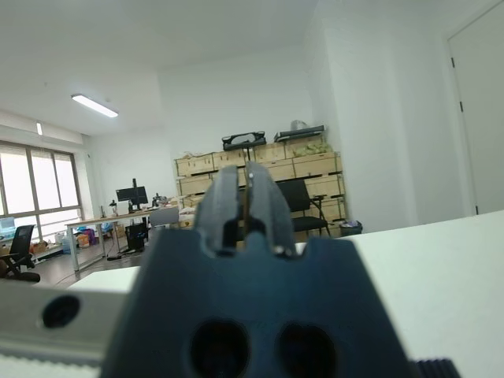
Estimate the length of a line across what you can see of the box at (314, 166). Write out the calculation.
Physical span: about 28.8 cm
Edge pixels: (313, 155), (316, 175)
Span in pixels = sqrt((316 - 313)^2 + (175 - 155)^2) = 20 px
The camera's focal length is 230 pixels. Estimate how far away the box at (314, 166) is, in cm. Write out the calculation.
Depth = focal length * physical span / span in pixels = 230 * 28.8 / 20 = 331.2 cm
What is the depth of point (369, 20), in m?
2.855
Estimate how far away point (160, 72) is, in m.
3.705
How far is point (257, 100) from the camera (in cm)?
365.4
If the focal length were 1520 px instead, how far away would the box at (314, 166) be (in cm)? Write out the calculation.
Depth = focal length * physical span / span in pixels = 1520 * 28.8 / 20 = 2188.8 cm
